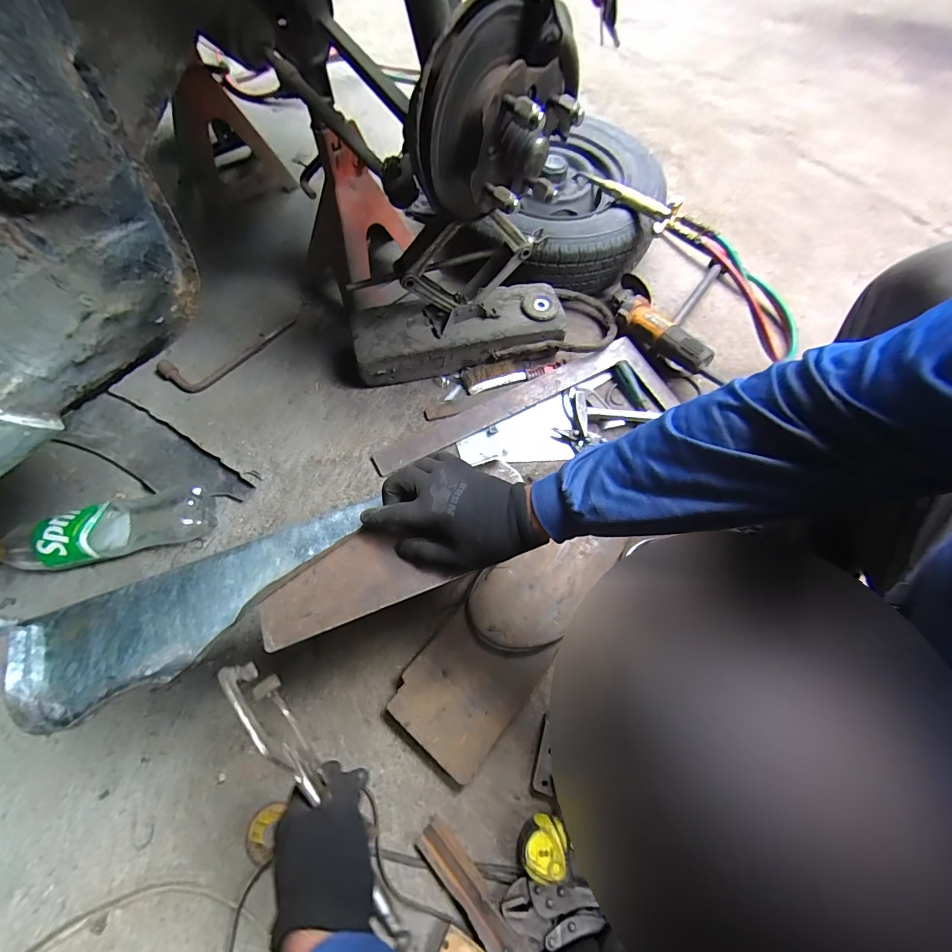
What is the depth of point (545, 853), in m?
0.512
